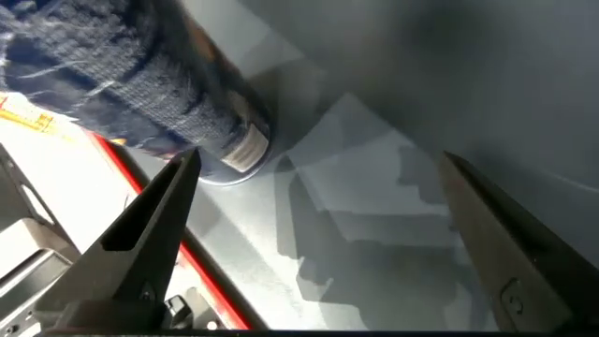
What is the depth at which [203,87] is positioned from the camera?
0.123 m

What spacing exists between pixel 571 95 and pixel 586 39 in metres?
0.039

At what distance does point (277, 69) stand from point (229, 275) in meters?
0.149

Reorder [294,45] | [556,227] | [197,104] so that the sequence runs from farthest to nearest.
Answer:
[294,45] > [556,227] > [197,104]

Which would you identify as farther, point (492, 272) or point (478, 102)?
point (478, 102)

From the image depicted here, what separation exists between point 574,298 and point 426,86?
6.54 inches

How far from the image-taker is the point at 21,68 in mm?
77

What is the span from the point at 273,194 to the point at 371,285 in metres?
0.084

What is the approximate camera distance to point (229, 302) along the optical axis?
196 millimetres

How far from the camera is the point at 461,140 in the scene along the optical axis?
0.636 ft

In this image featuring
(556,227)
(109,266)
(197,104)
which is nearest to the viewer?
(109,266)

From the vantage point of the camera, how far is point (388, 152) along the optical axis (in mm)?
200

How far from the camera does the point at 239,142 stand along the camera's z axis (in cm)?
16.8

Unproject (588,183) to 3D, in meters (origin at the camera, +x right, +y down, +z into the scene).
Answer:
(0.169, 0.009, 0.176)

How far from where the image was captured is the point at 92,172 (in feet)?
0.790

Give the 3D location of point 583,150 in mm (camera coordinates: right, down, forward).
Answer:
(171, -10, 181)

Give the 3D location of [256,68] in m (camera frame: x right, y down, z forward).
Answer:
(-0.031, -0.074, 0.229)

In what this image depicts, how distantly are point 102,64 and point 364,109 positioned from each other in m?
0.160

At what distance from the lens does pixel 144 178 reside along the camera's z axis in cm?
22.5

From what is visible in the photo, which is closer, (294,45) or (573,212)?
(573,212)

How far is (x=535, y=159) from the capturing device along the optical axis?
0.603 ft

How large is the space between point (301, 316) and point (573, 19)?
259 mm

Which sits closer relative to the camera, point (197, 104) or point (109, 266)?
point (109, 266)
